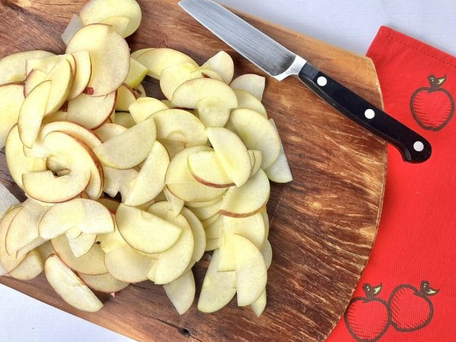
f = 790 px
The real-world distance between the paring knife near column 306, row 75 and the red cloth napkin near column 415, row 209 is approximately 14.0 cm.
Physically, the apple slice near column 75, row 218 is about 5.2 cm in length.
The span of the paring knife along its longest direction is 22.3 cm.
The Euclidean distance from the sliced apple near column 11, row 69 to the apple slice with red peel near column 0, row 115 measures 3.7 cm.
